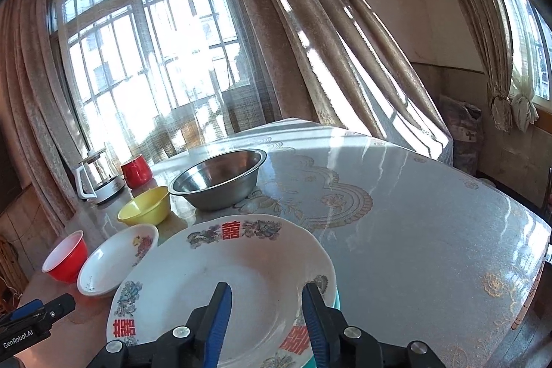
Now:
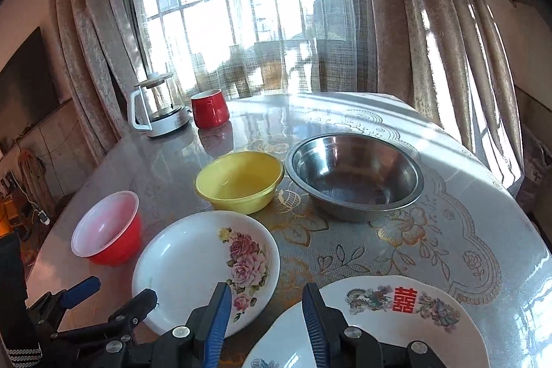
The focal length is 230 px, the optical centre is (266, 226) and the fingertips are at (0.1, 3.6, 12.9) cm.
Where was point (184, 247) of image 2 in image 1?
[111, 255]
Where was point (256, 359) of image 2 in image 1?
[128, 281]
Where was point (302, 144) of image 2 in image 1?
[182, 173]
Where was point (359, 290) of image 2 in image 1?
[195, 232]
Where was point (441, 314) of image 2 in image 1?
[264, 229]
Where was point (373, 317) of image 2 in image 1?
[209, 247]
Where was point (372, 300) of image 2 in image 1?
[206, 236]
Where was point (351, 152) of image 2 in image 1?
[217, 169]
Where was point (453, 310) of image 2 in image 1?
[274, 223]
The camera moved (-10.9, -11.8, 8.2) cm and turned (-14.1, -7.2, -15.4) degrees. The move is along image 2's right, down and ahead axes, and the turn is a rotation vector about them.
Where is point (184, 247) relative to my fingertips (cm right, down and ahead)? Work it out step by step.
In image 1: (111, 255)
Lens distortion: significant, but it mostly cancels in the depth
Without the rotation = (111, 255) rotated by (14.1, 7.2, 15.4) degrees = (153, 162)
Shift in y = 162 − 247 = -85 px
Pixels from centre = 162 − 226 = -64 px
Depth = (focal length × move down − pixels from centre × move ahead) ÷ shift = (230 × (-11.8) − (-64) × 8.2) ÷ (-85) = (-2714 − (-524.8)) ÷ (-85) = -2189.2 ÷ (-85) = 25.8 cm
Right of the camera ≈ -9.7 cm
Down from the camera ≈ 2.5 cm
From the fingertips = (right, down, depth) − fingertips = (-9.7, 2.5, 25.8) − (0.1, 3.6, 12.9) = (-9.8, -1.1, 12.9) cm
Between the fingers? no
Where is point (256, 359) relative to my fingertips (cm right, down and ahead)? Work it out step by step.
In image 1: (128, 281)
Lens distortion: too large to triangulate
Estimated depth ≈ 13.2 cm
Right of the camera ≈ -0.6 cm
Down from the camera ≈ 8.7 cm
From the fingertips = (right, down, depth) − fingertips = (-0.6, 8.7, 13.2) − (0.1, 3.6, 12.9) = (-0.7, 5.1, 0.3) cm
Between the fingers? no
